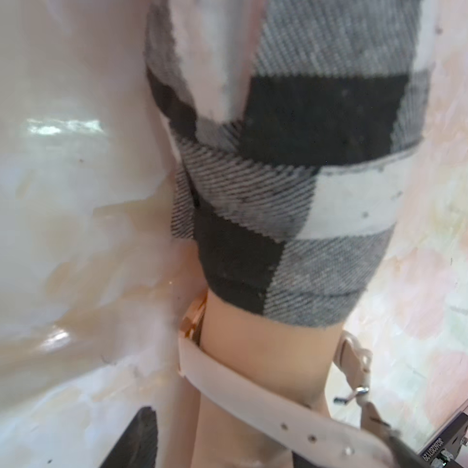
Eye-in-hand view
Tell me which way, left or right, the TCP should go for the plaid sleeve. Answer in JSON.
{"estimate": "right"}

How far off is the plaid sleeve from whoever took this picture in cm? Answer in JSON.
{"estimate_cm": 5.5}

